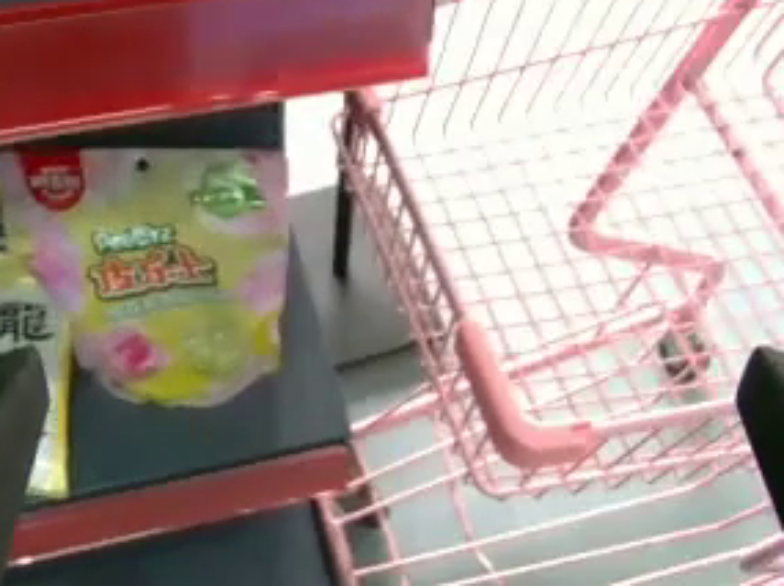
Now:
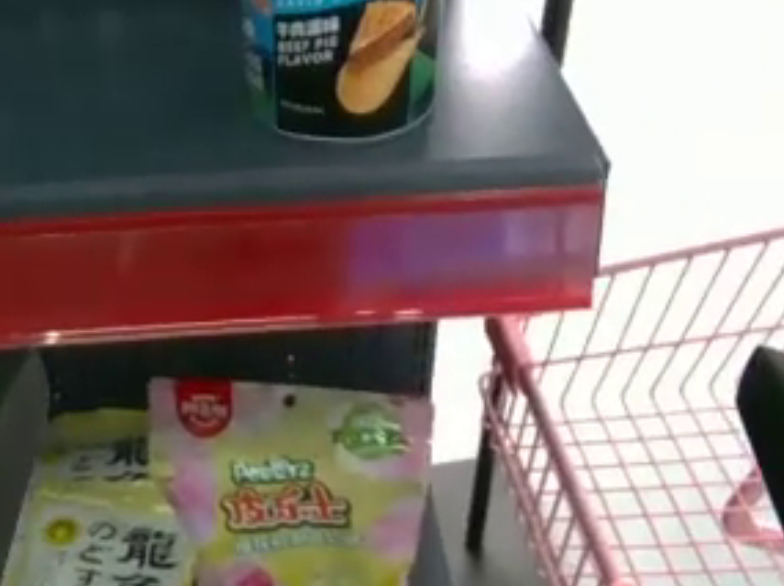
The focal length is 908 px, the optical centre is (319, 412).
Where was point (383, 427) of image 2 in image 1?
[240, 184]
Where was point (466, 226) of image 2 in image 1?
[304, 1]
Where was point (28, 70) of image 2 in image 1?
out of view
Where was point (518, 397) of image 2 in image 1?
[369, 139]
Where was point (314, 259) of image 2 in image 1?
[155, 48]
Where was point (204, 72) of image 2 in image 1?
out of view
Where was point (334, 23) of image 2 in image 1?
out of view
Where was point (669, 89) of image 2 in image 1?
out of view
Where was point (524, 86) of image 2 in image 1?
out of view
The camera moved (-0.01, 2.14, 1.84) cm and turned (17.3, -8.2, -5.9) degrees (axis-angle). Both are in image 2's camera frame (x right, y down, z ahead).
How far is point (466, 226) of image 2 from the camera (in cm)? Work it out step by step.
In image 1: (304, 1)
Lens distortion: small
With the camera's turn undone = (304, 1) rotated by (-17.3, 8.2, 5.9) degrees = (457, 304)
Parallax in y = 304 - 226 = 78 px
Pixels from centre = 304 - 412 = -108 px
Depth = (focal length * move down - pixels from centre * move ahead) / parallax = (908 * 2.14 - (-108) * 1.84) / 78 = (1943.12 - (-198.72)) / 78 = 2141.84 / 78 = 27.5 cm
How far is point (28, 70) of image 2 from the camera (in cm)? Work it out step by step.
In image 1: out of view, so can't triangulate
Estimated depth: about 34.2 cm
